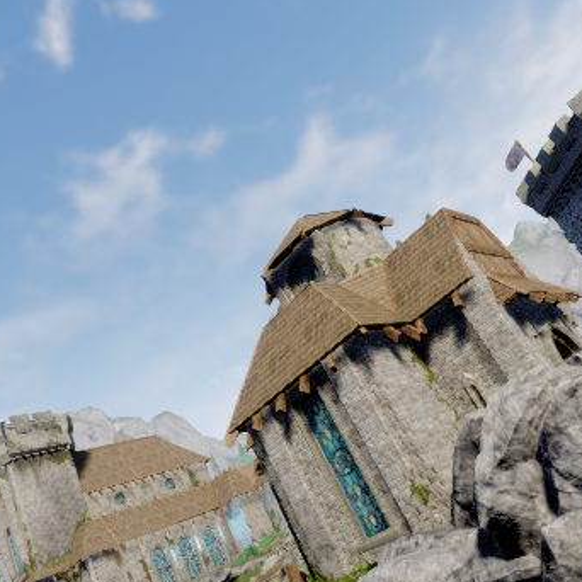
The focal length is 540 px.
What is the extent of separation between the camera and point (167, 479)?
57715 mm

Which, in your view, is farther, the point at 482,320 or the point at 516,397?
the point at 482,320

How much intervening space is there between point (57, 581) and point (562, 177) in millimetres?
52503

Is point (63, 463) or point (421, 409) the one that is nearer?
point (421, 409)

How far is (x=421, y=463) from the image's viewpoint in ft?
49.3

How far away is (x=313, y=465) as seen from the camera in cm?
1750

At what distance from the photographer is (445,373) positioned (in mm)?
17834

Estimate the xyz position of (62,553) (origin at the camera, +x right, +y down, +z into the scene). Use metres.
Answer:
(-20.22, 23.32, 46.31)

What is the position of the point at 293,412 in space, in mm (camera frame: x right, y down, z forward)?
(61, 4133, 17969)

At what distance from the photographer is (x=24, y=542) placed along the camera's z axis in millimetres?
45939

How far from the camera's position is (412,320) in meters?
18.0

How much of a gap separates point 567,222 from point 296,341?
114ft

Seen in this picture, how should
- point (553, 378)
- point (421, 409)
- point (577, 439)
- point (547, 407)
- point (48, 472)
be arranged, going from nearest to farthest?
point (577, 439) → point (547, 407) → point (553, 378) → point (421, 409) → point (48, 472)

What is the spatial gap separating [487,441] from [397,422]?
4269mm

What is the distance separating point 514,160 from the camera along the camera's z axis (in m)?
49.2

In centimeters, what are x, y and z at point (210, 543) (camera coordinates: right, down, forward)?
(-806, 2518, 5233)

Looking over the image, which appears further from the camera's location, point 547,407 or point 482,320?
point 482,320

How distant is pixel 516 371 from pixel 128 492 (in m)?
47.8

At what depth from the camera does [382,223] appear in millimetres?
24510

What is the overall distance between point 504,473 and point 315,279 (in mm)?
12919

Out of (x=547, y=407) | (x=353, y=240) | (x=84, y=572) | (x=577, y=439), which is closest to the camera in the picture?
(x=577, y=439)

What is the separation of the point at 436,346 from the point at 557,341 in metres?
4.55

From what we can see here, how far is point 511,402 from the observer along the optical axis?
1128 cm
